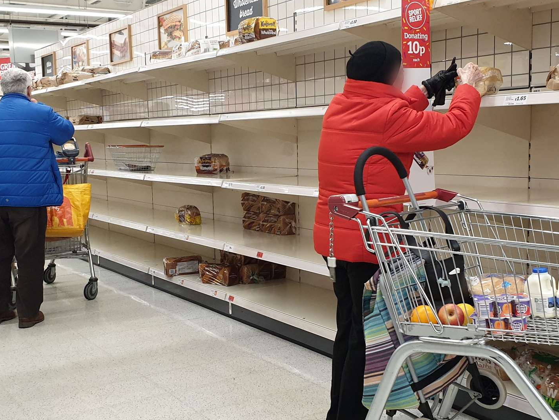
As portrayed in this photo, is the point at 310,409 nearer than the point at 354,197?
No

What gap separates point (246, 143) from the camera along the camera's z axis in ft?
16.4

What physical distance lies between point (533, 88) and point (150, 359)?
2.58 meters

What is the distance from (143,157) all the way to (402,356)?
4.62 m

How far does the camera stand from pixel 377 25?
9.81 ft

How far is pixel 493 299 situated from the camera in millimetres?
1579

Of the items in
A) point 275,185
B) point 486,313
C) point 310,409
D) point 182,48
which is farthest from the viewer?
point 182,48

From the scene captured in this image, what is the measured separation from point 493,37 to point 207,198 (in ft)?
10.5

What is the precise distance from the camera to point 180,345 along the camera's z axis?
12.3 feet

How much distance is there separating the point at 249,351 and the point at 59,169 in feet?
8.40

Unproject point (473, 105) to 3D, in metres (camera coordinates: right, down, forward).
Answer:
(0.73, -0.39, 2.21)

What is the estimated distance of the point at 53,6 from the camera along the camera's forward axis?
36.6 feet

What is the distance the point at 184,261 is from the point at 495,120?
2986 millimetres

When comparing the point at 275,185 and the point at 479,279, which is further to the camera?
the point at 275,185

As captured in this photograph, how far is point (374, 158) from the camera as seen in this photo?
2.23m

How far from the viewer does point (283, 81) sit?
446cm

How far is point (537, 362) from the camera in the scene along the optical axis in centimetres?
253

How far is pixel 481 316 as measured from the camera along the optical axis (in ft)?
5.24

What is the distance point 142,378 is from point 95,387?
0.81 ft

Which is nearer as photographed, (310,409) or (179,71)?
(310,409)

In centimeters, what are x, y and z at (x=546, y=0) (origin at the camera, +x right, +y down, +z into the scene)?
(118, -92, 258)

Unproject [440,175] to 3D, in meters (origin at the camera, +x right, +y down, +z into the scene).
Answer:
(0.92, -0.20, 3.36)

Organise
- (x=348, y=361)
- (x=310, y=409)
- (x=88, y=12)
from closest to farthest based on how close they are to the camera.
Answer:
1. (x=348, y=361)
2. (x=310, y=409)
3. (x=88, y=12)
